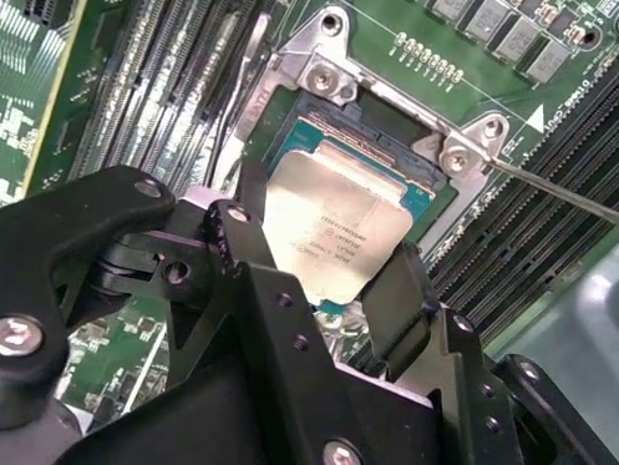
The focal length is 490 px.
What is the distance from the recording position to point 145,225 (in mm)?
97

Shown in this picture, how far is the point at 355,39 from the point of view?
0.451 feet

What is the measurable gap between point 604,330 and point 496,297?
0.114 feet

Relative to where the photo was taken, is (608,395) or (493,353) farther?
(493,353)

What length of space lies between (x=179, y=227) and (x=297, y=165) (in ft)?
0.13

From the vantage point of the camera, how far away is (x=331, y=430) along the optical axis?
0.209 feet

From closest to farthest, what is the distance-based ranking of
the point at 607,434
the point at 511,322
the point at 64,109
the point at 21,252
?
the point at 21,252
the point at 64,109
the point at 607,434
the point at 511,322

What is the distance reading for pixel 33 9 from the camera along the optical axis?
12.4 cm

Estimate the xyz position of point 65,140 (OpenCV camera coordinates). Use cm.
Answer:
(-6.7, -2.5, 13.3)

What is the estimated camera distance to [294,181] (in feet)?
0.45

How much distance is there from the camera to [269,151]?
0.496 feet

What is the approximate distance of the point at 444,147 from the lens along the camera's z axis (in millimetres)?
146

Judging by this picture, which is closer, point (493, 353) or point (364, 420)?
point (364, 420)

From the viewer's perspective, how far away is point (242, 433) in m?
0.07

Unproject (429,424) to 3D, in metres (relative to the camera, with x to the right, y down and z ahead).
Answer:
(0.021, 0.034, 0.086)

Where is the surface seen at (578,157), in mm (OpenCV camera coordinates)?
(82, -23, 154)

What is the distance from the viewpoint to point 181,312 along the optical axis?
0.11m

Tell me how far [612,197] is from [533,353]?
6.1 cm

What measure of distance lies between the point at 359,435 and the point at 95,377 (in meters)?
0.17

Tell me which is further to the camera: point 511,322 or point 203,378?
point 511,322

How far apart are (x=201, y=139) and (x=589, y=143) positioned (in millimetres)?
118

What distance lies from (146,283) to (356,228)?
65 mm

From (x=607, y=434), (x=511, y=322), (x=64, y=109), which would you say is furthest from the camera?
(x=511, y=322)
